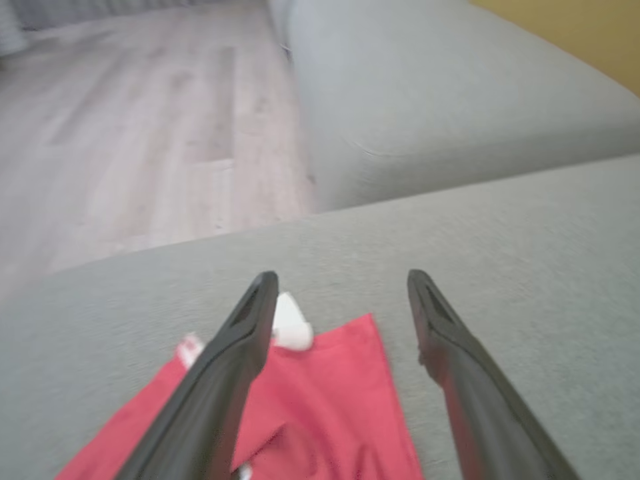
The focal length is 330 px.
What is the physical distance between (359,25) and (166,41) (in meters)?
1.811

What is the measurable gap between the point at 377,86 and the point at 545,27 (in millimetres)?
568

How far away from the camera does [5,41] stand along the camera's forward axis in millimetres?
2162

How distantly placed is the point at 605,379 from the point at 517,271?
94 millimetres

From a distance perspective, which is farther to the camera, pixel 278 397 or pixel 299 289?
pixel 299 289

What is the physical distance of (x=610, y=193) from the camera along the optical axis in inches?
12.20

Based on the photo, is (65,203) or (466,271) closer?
(466,271)

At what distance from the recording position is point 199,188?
3.323ft

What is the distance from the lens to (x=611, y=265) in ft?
0.810

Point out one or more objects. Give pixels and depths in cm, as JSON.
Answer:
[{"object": "crumpled red garment", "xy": [328, 407], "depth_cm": 18.3}, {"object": "grey woven sofa cushion", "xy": [581, 301], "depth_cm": 22.7}]

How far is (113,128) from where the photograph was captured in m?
1.343

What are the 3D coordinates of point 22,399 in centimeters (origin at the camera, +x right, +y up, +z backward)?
(-21.3, -11.4, -23.1)

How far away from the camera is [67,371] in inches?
9.58

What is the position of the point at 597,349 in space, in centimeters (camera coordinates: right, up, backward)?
(18.9, -7.4, -20.2)

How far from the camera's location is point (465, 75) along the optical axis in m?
0.565

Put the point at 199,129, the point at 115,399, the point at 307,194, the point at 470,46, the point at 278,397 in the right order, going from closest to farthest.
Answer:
1. the point at 278,397
2. the point at 115,399
3. the point at 470,46
4. the point at 307,194
5. the point at 199,129

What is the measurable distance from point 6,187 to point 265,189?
2.957 feet

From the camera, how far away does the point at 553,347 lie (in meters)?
0.207
